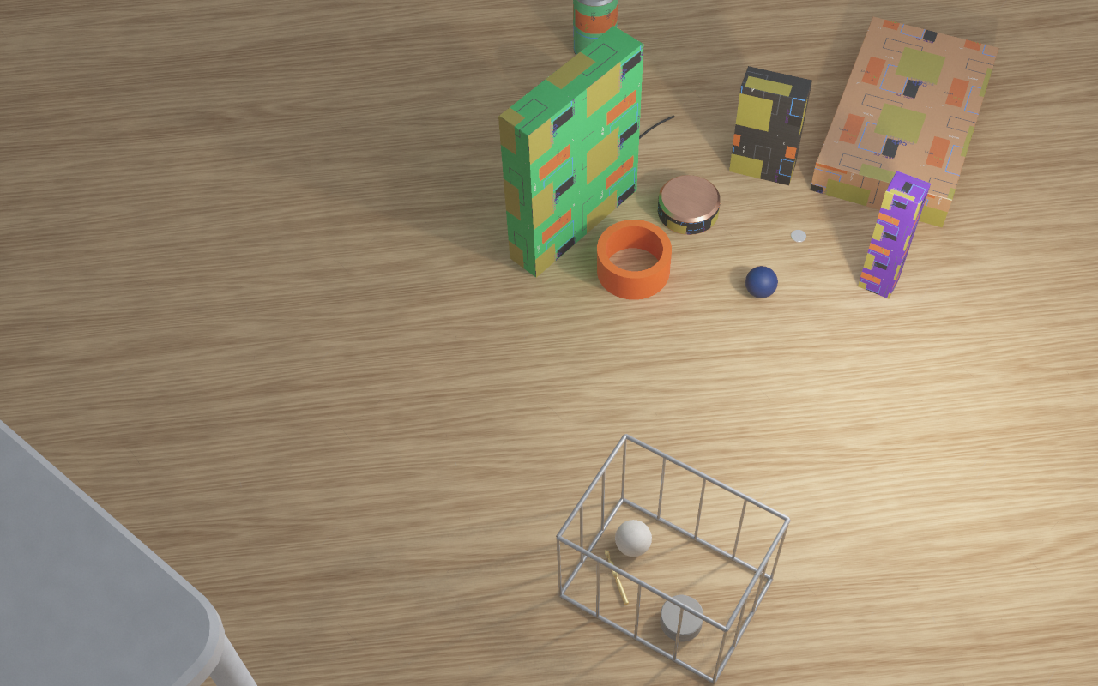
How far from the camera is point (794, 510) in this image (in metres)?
1.561

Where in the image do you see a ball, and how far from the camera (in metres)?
(761,282), 1.703 metres

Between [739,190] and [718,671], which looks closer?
[718,671]

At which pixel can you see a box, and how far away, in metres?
(905, 116), 1.831 metres

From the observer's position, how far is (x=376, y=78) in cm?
198.1

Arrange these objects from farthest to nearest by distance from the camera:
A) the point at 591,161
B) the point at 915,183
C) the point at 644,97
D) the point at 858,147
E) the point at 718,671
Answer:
the point at 644,97 > the point at 858,147 > the point at 591,161 > the point at 915,183 > the point at 718,671

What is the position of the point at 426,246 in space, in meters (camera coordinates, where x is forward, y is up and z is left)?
(1.798, 0.133, 0.169)

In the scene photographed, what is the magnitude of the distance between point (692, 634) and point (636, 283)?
47.7 cm

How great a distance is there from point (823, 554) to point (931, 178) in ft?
1.847

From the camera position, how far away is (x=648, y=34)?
2019mm

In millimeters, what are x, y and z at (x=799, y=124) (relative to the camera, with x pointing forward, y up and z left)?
(1740, 292, -334)

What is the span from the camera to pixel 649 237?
69.20 inches

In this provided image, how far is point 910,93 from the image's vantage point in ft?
6.084

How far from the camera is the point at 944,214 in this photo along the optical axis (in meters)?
1.772

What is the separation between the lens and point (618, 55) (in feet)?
5.256

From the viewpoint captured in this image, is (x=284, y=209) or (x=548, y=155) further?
(x=284, y=209)

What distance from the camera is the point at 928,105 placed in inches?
72.47

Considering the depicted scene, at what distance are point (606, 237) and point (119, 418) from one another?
0.672 meters

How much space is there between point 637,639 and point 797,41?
1.000m
